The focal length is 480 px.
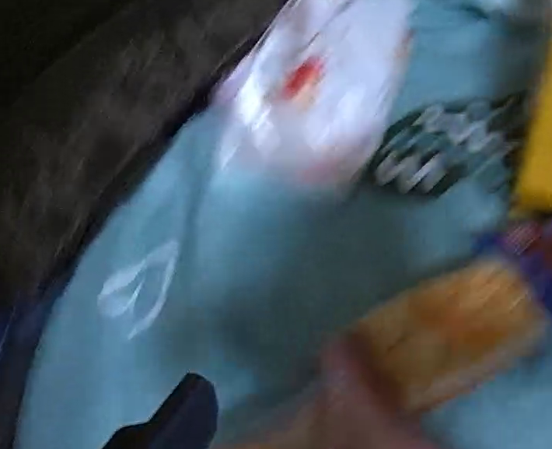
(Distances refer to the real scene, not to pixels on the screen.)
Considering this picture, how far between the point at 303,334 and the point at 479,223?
117 millimetres

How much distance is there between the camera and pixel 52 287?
0.220 meters

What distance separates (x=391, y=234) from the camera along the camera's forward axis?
0.262m

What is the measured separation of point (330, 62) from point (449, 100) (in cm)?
11.3

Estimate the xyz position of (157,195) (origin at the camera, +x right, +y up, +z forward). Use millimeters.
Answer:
(-68, 16, 267)

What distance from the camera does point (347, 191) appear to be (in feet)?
0.937

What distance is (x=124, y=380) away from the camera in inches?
8.28

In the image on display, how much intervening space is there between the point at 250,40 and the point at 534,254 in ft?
0.810

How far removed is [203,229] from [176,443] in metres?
0.189

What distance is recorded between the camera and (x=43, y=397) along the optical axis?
7.83 inches

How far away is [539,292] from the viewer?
0.569 feet

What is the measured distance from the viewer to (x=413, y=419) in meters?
0.168

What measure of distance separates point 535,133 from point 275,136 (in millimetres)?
140

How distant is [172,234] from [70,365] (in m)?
0.090

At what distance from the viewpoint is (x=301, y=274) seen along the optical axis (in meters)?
0.254

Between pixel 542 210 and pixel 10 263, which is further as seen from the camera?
pixel 542 210

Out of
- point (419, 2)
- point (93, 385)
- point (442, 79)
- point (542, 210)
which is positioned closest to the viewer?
point (93, 385)

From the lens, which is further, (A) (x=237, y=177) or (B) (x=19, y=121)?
(A) (x=237, y=177)

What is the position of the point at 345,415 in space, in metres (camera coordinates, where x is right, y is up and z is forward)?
(0.023, -0.069, 0.163)

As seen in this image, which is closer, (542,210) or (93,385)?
(93,385)

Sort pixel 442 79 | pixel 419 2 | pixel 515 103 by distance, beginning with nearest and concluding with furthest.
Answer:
pixel 515 103
pixel 442 79
pixel 419 2

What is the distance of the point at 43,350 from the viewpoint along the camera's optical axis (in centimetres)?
21.1

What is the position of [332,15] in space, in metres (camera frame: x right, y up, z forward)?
(0.033, 0.145, 0.310)
